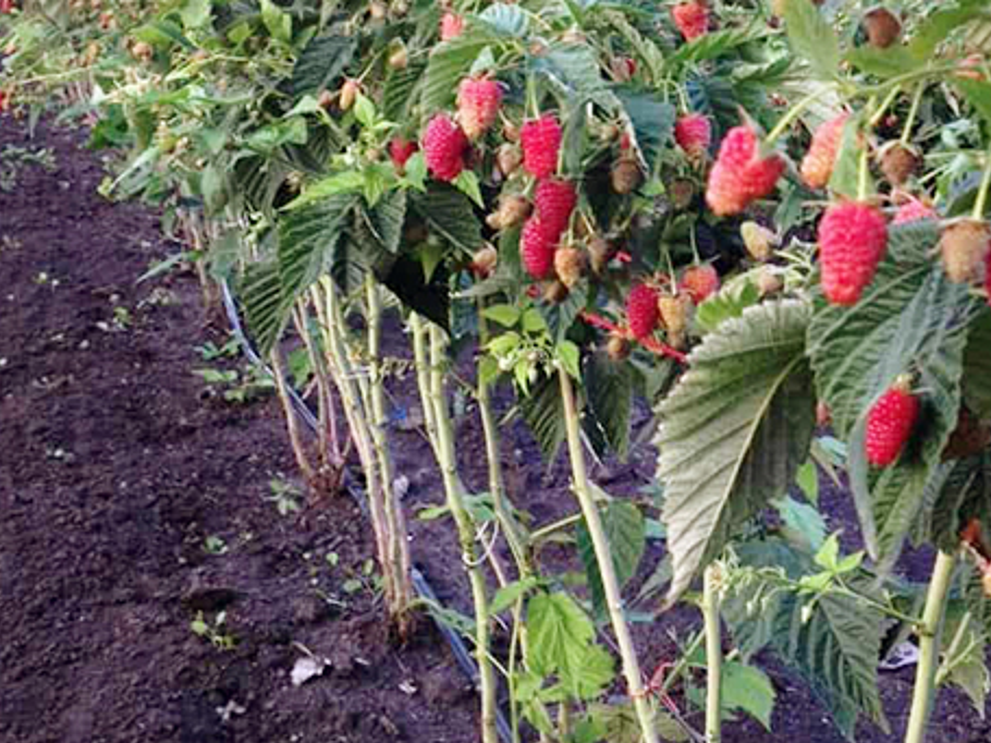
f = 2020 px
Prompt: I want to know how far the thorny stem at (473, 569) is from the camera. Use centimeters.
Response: 124.0 cm

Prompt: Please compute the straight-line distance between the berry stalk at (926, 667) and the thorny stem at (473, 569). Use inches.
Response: 19.7 in

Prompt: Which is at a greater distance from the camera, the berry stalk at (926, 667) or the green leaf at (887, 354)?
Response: The berry stalk

